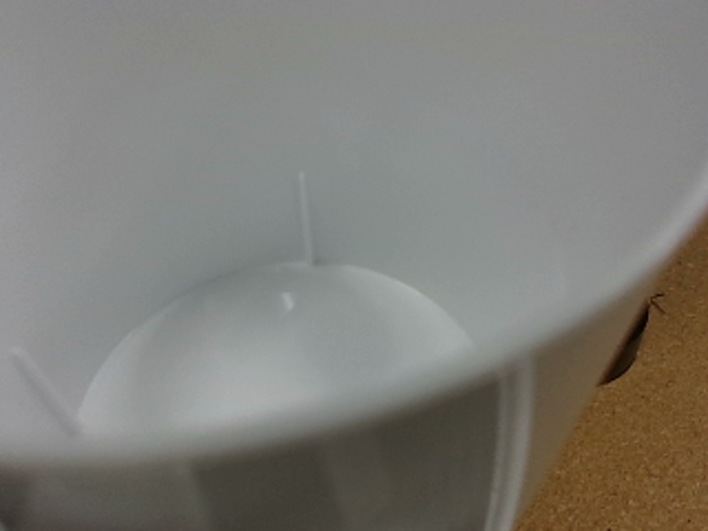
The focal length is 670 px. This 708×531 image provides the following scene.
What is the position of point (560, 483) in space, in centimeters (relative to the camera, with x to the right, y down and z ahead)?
(11.2, 12.5, 39.1)

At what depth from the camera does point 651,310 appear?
0.498m

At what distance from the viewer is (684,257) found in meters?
0.544

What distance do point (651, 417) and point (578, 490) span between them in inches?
3.00

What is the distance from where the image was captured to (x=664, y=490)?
0.387m

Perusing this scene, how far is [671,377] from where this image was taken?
0.450 meters

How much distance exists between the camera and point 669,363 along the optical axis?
0.459m

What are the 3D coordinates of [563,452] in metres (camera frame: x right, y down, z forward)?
(0.117, 0.111, 0.404)

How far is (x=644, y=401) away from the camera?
1.428 ft

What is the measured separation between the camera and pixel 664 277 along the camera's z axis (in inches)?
20.68

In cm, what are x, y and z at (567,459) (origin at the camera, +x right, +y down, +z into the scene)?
(12.0, 11.5, 40.3)

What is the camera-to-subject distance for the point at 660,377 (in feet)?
1.478

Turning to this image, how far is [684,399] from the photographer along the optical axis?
436 millimetres
